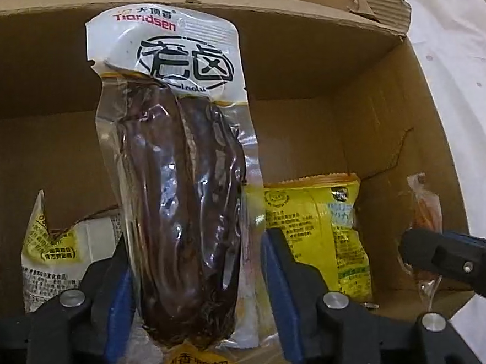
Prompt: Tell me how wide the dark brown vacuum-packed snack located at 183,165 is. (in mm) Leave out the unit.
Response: 34

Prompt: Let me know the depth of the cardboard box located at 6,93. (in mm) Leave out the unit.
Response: 170

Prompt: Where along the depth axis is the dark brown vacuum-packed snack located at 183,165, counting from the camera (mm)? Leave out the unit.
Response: 104

